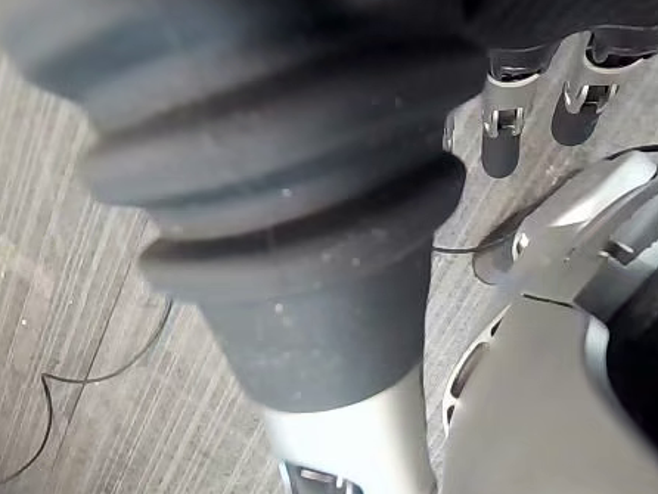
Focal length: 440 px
Question: Distance of the spot at pixel <478, 241> relative to the spot at pixel <391, 251>, in cm? Use a full sentence.
Answer: In the real scene, the spot at pixel <391, 251> and the spot at pixel <478, 241> are separated by 59.1 centimeters, point to point.

Question: From this vantage point, how far off is the spot at pixel <194, 463>, in cm? Use a full sentence.
Answer: The spot at pixel <194, 463> appears at a camera distance of 88.5 centimeters.

Question: Report the depth value at the spot at pixel <56, 490>. Answer in cm. Use a full sentence.
Answer: The scene depth at the spot at pixel <56, 490> is 98.9 centimeters.

Question: Which sits closer to the camera, the spot at pixel <478, 241> or the spot at pixel <264, 180>, in this frame? Use a full sentence.
Answer: Of the spot at pixel <478, 241> and the spot at pixel <264, 180>, the shallower in depth is the spot at pixel <264, 180>.

